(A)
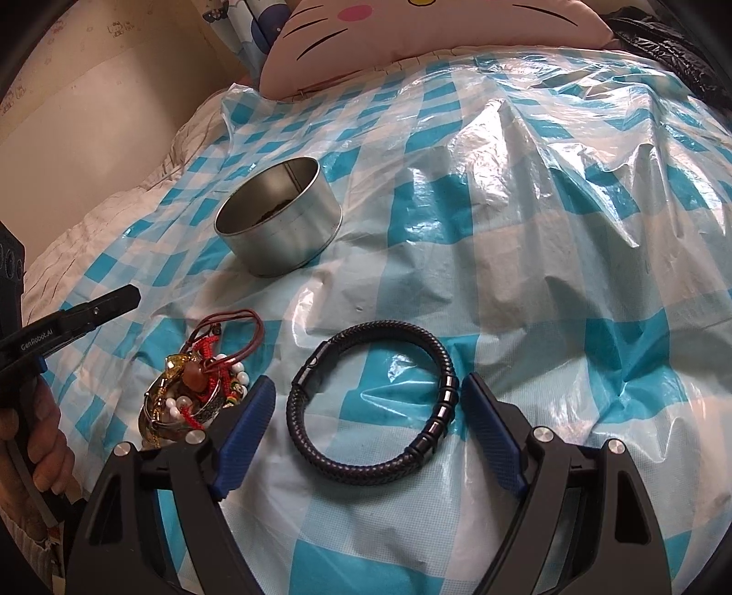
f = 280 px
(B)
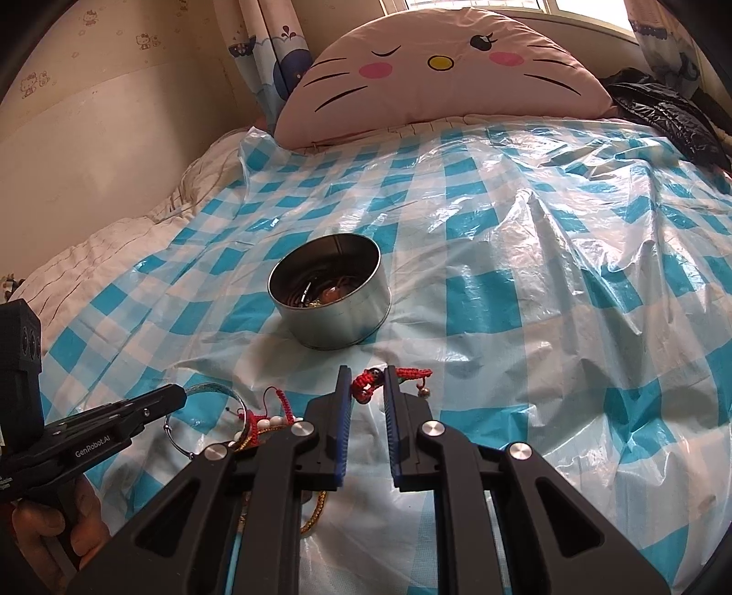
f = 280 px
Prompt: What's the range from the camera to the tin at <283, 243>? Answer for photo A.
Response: Looking through the camera, the tin at <283, 243> is about 18.8 centimetres away.

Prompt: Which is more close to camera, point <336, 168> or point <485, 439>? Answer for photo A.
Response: Of the two, point <336, 168> and point <485, 439>, the one nearest the camera is point <485, 439>.

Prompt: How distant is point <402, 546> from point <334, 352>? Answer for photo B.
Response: Going straight from point <334, 352> to point <402, 546> covers 15.3 centimetres.

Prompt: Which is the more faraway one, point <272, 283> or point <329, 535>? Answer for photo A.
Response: Of point <272, 283> and point <329, 535>, the one sitting further away is point <272, 283>.

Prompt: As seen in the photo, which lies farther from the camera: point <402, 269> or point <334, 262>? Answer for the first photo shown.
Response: Of point <402, 269> and point <334, 262>, the more remote from the camera is point <334, 262>.

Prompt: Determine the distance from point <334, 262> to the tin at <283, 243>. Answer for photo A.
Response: The estimated distance from the tin at <283, 243> to point <334, 262> is 4.0 centimetres.

